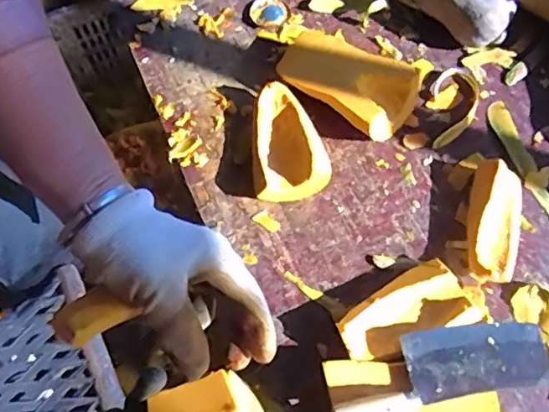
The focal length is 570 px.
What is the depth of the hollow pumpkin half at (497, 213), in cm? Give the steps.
Opposite edges: (497, 158), (491, 282)
Physical span ≈ 16.8 cm
Span in the image = √((497 − 491)² + (282 − 158)²) = 124 px
Distance from the camera = focal length × physical span / span in the image = 570 × 16.8 / 124 = 77.2 cm
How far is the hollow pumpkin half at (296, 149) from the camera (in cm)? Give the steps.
Opposite edges: (277, 81), (283, 203)
Physical span ≈ 17.5 cm
Span in the image = √((283 − 277)² + (203 − 81)²) = 122 px
Distance from the camera = focal length × physical span / span in the image = 570 × 17.5 / 122 = 81.8 cm
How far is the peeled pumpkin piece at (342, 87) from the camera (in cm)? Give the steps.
Opposite edges: (295, 38), (410, 114)
Physical span ≈ 20.6 cm
Span in the image = √((410 − 295)² + (114 − 38)²) = 138 px
Distance from the camera = focal length × physical span / span in the image = 570 × 20.6 / 138 = 85.1 cm
